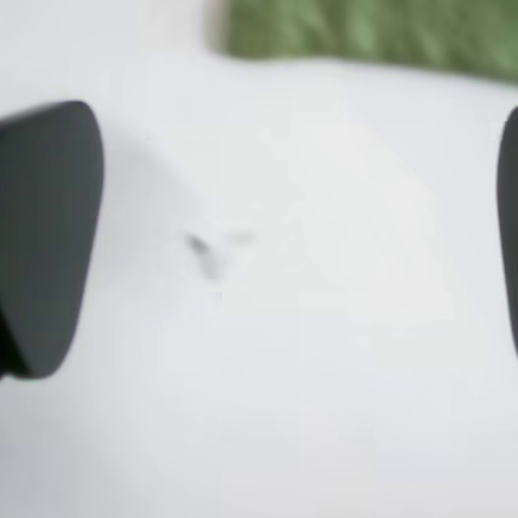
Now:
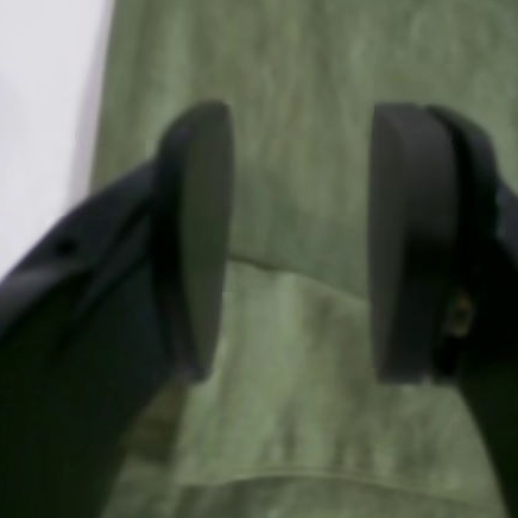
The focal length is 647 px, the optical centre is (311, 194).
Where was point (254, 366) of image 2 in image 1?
out of view
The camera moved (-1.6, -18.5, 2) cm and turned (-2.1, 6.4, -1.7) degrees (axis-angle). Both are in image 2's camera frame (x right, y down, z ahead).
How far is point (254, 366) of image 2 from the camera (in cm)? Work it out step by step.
Match in image 1: out of view, so can't triangulate
Estimated depth ≈ 18.3 cm
